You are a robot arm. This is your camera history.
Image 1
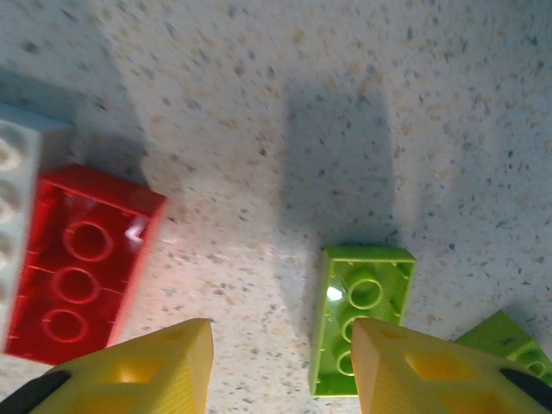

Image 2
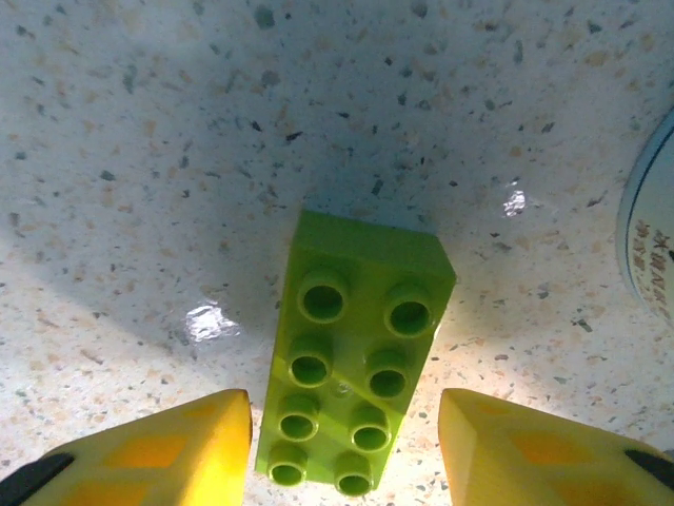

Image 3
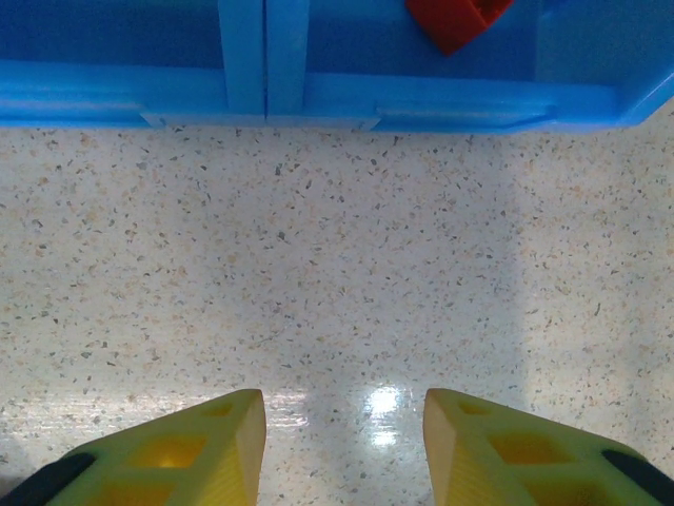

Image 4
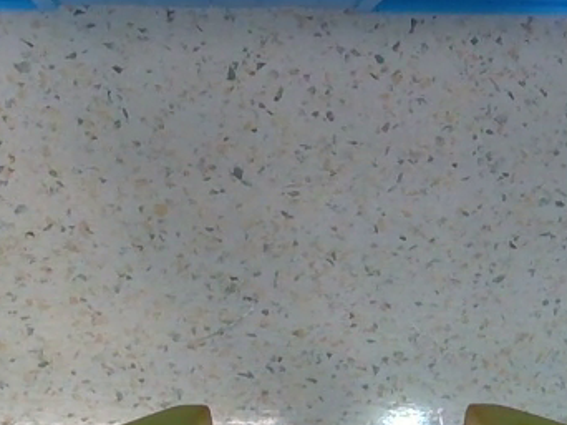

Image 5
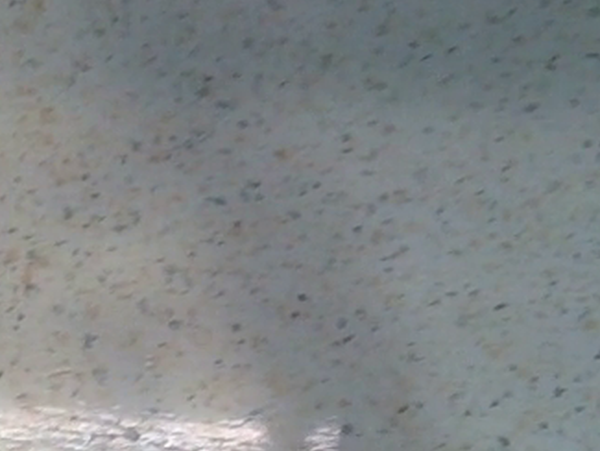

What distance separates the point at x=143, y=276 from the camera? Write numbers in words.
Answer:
Twenty centimetres.
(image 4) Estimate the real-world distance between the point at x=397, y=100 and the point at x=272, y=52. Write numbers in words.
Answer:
Four centimetres.
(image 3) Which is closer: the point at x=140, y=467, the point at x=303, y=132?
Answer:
The point at x=140, y=467.
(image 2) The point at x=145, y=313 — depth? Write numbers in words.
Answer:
Ten centimetres.
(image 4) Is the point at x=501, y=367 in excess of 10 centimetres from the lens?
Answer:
Yes.
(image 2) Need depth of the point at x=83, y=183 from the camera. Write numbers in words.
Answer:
Nine centimetres.
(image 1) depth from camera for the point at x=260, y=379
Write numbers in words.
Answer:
Fifteen centimetres.
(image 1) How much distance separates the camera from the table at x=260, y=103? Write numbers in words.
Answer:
Eleven centimetres.
